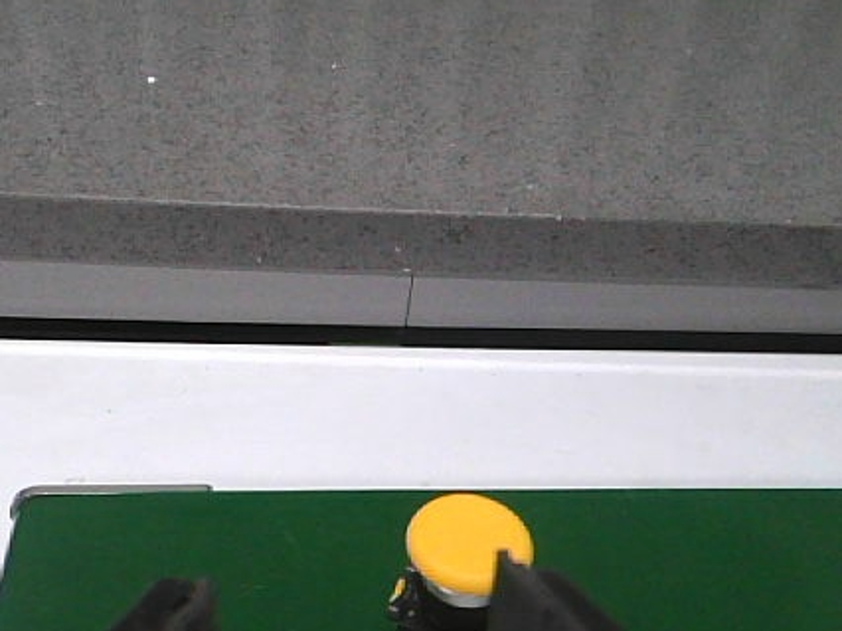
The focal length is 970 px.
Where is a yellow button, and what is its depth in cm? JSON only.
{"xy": [463, 574], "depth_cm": 28.1}
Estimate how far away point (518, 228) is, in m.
0.54
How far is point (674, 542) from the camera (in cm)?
39.7
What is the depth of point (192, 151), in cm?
56.4
